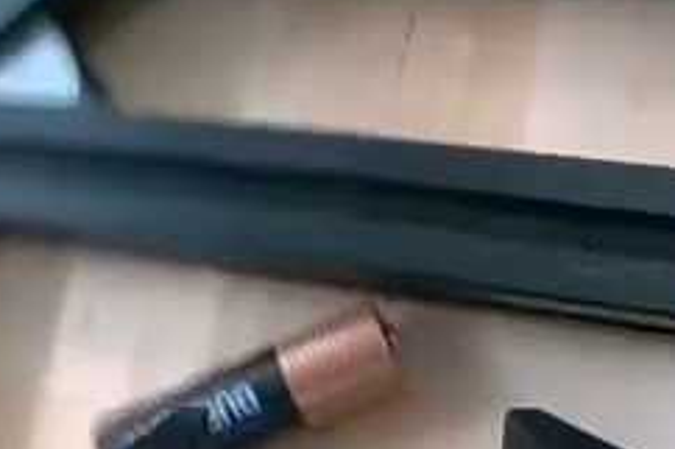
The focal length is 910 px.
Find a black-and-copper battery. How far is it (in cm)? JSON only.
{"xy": [327, 372], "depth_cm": 13.5}
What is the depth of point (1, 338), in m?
0.162
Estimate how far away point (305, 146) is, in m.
0.139
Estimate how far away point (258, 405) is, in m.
0.136
